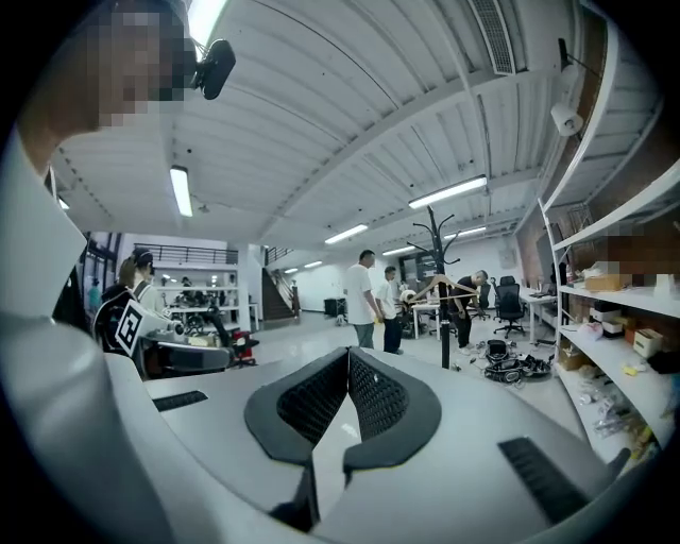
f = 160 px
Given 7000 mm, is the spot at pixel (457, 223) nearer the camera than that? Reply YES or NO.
YES.

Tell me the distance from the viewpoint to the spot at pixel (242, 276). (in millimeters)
About 3544 mm.

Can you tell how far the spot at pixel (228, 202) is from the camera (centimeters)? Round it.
About 243 cm.

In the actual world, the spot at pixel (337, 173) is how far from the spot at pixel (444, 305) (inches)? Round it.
About 74 in.

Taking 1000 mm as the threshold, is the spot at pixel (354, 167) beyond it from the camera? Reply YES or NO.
YES.

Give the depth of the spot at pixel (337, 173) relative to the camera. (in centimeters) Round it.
About 184 cm.

